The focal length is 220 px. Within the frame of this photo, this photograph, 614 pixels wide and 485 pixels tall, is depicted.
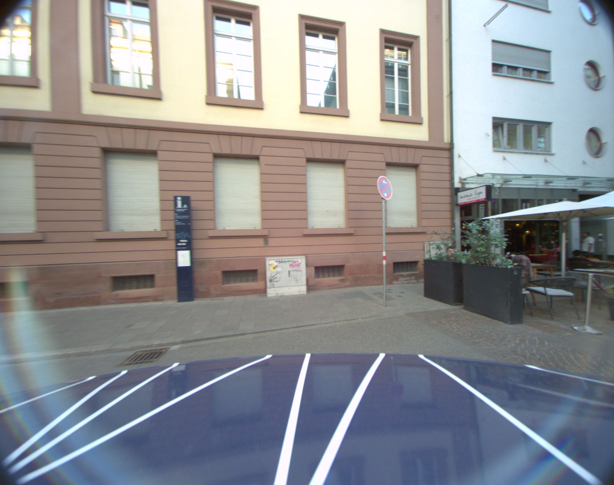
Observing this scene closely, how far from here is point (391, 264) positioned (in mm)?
7186

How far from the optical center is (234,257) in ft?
20.6

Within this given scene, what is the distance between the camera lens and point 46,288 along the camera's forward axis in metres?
5.36

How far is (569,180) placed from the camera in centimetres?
885

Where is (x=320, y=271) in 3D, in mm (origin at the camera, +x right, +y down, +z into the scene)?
(432, 919, 6960)

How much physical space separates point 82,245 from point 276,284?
4950mm

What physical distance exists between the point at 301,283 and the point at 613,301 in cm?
623

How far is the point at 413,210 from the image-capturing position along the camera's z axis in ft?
25.1

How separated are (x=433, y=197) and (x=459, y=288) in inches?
151

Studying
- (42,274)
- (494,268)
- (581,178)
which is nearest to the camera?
(494,268)

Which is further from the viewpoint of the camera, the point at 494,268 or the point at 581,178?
the point at 581,178

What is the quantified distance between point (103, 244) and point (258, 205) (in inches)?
158

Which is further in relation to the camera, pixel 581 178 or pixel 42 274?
pixel 581 178

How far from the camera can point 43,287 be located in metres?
5.36

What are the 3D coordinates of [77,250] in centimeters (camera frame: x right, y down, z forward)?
(-574, 20, 554)

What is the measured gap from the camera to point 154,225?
6.08 m

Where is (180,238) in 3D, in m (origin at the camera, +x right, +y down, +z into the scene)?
(-3.27, -0.09, 5.73)

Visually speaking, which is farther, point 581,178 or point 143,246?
point 581,178

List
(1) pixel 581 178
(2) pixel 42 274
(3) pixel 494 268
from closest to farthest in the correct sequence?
(3) pixel 494 268 → (2) pixel 42 274 → (1) pixel 581 178

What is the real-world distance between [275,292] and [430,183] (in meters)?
6.36

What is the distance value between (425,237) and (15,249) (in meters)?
11.2

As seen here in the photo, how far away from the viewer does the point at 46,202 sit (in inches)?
213

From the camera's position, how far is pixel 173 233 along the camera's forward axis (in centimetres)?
573
